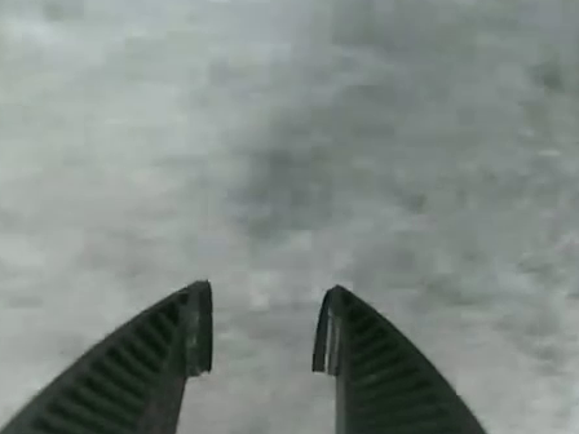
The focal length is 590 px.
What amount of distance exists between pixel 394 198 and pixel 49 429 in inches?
3.30

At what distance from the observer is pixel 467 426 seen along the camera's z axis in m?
0.09

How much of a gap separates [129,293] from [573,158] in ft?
0.36

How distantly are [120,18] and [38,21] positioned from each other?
17mm

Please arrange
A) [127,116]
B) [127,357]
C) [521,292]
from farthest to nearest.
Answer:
1. [521,292]
2. [127,116]
3. [127,357]

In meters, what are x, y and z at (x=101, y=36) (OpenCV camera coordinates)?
(-0.037, -0.036, 0.113)

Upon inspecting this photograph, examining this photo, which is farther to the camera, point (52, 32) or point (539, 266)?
point (539, 266)

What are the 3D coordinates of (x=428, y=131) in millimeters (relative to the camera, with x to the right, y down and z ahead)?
(29, -18, 124)

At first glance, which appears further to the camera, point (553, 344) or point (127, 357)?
point (553, 344)

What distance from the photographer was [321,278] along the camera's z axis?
14.7cm

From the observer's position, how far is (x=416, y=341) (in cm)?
15.8

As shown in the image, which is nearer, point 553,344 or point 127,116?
point 127,116

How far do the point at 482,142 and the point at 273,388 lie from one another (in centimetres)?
9.1

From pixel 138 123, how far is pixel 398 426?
0.257ft

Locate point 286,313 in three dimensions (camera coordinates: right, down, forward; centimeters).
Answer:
(-0.1, 2.5, 15.4)

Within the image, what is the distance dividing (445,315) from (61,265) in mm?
98

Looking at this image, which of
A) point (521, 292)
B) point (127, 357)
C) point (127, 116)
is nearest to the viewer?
point (127, 357)

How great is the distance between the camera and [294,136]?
12.5 cm

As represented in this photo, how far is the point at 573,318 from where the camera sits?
0.502 feet

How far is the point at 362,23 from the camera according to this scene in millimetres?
112

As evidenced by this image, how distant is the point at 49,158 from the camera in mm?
129

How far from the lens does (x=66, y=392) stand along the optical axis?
93 mm

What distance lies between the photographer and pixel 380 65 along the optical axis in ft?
0.38
